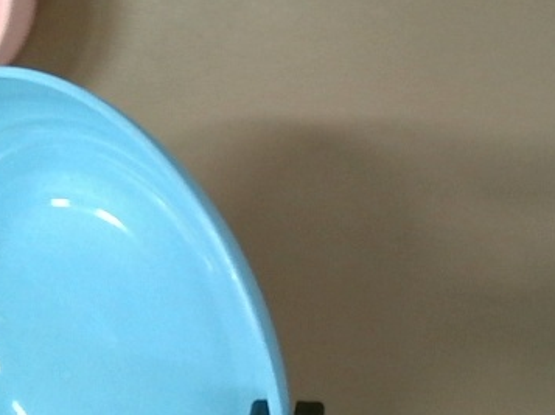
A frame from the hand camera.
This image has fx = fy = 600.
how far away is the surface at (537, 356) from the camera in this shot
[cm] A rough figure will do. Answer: 33 cm
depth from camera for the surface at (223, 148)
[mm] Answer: 349 mm
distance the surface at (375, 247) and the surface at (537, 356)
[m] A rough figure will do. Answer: 0.11 m
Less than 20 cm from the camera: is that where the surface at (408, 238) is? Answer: No
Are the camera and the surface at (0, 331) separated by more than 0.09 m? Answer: Yes
